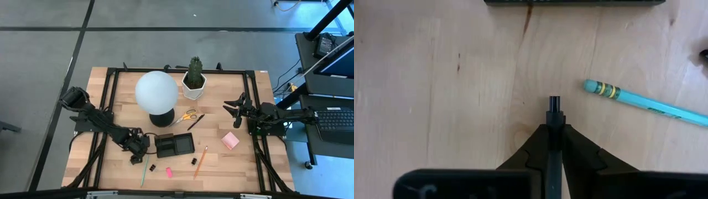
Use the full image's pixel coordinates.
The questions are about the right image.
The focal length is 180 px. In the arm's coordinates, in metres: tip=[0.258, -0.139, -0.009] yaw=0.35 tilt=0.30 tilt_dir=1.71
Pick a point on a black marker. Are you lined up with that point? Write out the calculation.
Black marker: pixel (554, 108)
Where the gripper would land: (548, 131)
Offset right in the picture ≈ 0.001 m
Offset up in the picture ≈ 0.015 m
Picture right, in the arm's axes = (cos(yaw), sin(yaw)) = (cos(0.35), sin(0.35)) = (0.939, 0.343)
Picture up, in the arm's axes = (-sin(yaw), cos(yaw)) = (-0.343, 0.939)
Move = offset right × picture right + offset up × picture up = 0.001 × (0.939, 0.343) + 0.015 × (-0.343, 0.939) = (-0.004, 0.014) m
New position = tip + move = (0.258, -0.139) + (-0.004, 0.014) = (0.254, -0.125) m
Distance to move = √((-0.004)² + 0.014²) = 0.015 m
Lined up (within 0.02 m)? 0.015 < 0.02, so yes
